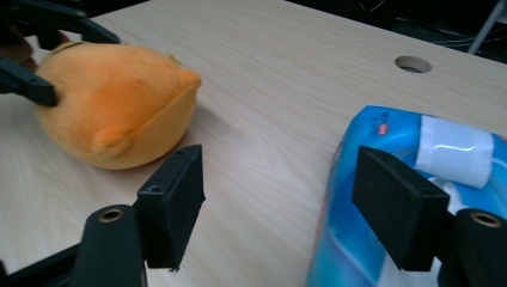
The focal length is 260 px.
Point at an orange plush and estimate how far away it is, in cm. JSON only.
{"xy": [116, 122], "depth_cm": 19.5}
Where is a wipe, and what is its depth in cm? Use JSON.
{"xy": [457, 146], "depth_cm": 15.3}
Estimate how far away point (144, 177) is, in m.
0.248
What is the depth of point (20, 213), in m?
0.225
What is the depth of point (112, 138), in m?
0.192
